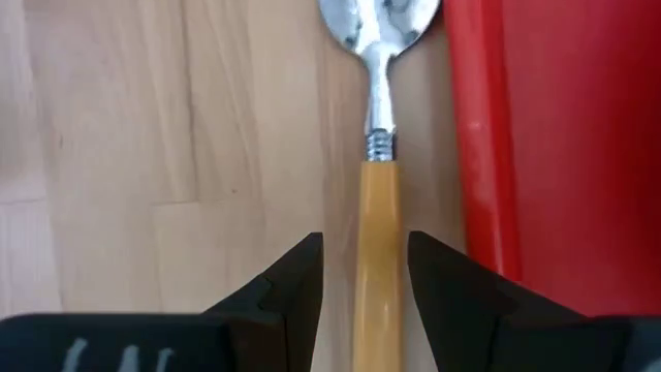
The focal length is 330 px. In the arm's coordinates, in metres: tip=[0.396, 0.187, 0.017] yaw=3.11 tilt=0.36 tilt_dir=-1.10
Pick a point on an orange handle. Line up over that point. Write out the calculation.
Orange handle: at (377, 316)
Spot straight below the gripper: (364, 244)
Gap right in the image ≈ 0.005 m
Gap up in the image ≈ -0.024 m
Image right, in the arm's axes = (cos(yaw), sin(yaw)) = (cos(3.11), sin(3.11)) = (-1.000, 0.032)
Image up, in the arm's axes = (-sin(yaw), cos(yaw)) = (-0.032, -1.000)
Move = gap right × image right + gap up × image up = 0.005 × (-1.000, 0.032) + (-0.024) × (-0.032, -1.000) = (-0.004, 0.024) m
Goal = tip + move = (0.396, 0.187) + (-0.004, 0.024) = (0.392, 0.211) m
Length of the move = √((-0.004)² + 0.024²) = 0.024 m
Lined up to begin with (within 0.02 m)? 0.024 ≥ 0.02, so no
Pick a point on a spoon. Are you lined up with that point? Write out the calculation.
Spoon: at (377, 27)
Spot straight below the gripper: (364, 244)
Gap right in the image ≈ 0.004 m
Gap up in the image ≈ 0.071 m
Image right, in the arm's axes = (cos(yaw), sin(yaw)) = (cos(3.11), sin(3.11)) = (-1.000, 0.032)
Image up, in the arm's axes = (-sin(yaw), cos(yaw)) = (-0.032, -1.000)
Move = gap right × image right + gap up × image up = 0.004 × (-1.000, 0.032) + 0.071 × (-0.032, -1.000) = (-0.006, -0.071) m
Goal = tip + move = (0.396, 0.187) + (-0.006, -0.071) = (0.390, 0.116) m
Length of the move = √((-0.006)² + (-0.071)²) = 0.071 m
Lined up (within 0.02 m)? 0.071 ≥ 0.02, so no
